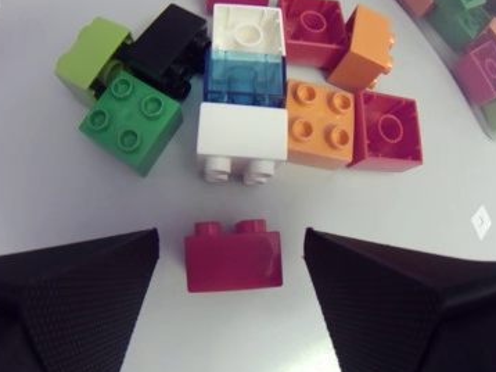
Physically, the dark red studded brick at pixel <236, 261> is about 1.2 inches in length.
